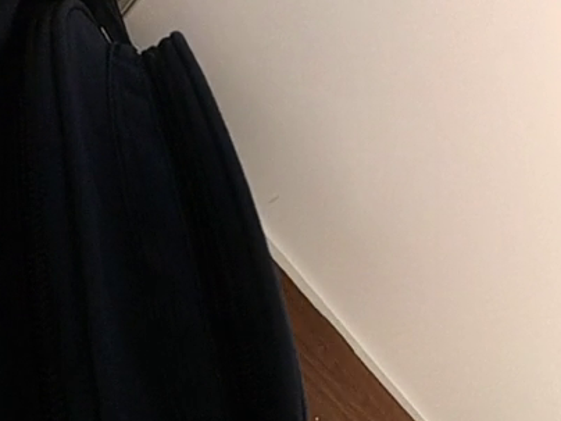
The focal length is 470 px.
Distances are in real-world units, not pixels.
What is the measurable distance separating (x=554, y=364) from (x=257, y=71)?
0.579m

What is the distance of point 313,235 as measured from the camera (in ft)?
1.997

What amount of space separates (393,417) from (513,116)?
494mm

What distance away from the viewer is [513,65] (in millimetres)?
405

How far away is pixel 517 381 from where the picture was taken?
0.624 meters

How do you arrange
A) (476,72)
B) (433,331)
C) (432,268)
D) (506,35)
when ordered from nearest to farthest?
(506,35) < (476,72) < (432,268) < (433,331)

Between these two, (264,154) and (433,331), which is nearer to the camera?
(264,154)

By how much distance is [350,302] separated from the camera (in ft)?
2.131

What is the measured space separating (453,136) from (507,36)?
12.3cm

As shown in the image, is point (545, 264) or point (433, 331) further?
point (433, 331)

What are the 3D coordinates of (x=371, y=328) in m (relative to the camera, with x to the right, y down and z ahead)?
(0.134, 0.174, 0.665)

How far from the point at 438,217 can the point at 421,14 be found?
235 millimetres

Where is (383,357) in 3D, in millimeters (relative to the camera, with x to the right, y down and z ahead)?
(162, 229, 692)

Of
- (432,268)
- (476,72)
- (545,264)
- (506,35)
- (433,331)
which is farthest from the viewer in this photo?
(433,331)

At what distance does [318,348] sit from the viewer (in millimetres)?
611

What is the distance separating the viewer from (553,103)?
1.339ft

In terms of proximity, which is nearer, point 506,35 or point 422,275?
point 506,35

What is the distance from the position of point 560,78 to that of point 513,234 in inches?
7.61

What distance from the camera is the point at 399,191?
0.530 metres

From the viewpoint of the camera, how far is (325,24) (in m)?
0.452

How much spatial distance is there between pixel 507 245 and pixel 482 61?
0.736 feet

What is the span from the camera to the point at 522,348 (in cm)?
58.7

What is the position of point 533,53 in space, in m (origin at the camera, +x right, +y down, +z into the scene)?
(0.243, -0.156, 0.390)
